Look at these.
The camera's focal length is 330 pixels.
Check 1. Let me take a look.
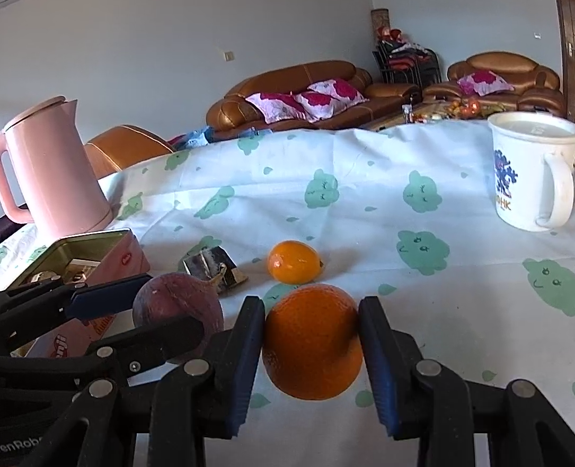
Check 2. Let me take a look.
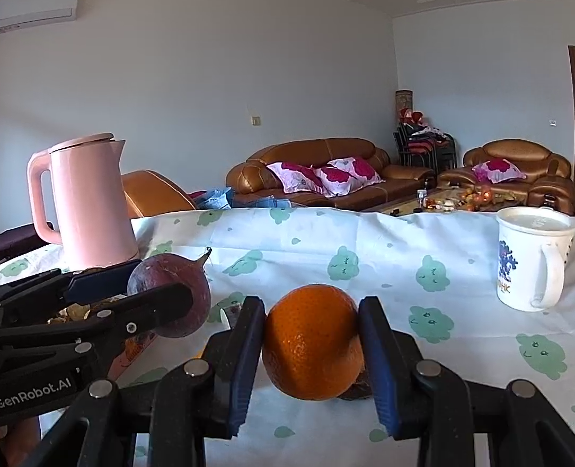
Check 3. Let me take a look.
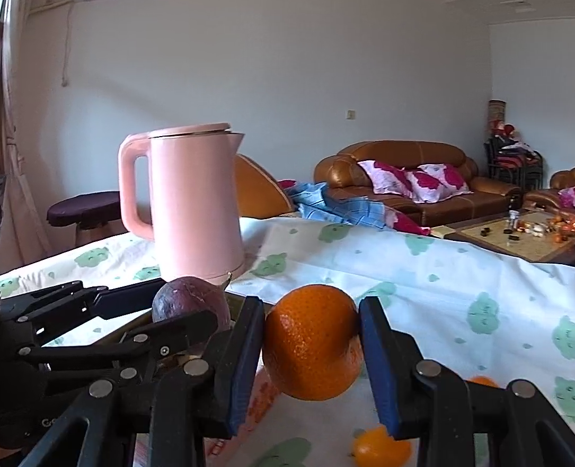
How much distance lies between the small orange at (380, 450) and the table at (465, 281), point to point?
0.285 m
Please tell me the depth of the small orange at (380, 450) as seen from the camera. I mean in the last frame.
0.172 m
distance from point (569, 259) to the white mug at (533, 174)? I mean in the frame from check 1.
0.080 m
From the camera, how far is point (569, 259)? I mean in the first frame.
0.195 m
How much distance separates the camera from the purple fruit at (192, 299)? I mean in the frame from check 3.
0.179 m
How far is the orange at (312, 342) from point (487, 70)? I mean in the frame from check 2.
4.542 m
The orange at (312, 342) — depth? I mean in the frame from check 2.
0.107 m
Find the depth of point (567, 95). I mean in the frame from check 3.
2.621 m
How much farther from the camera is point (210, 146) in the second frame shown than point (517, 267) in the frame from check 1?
2.592 m
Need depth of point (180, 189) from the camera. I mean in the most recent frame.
0.426 m
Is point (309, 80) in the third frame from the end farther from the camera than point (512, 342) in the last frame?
yes
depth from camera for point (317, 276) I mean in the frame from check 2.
0.426 m
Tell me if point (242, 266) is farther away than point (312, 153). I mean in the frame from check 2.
no
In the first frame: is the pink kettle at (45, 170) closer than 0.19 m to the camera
no
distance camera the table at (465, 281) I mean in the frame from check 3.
0.382 m
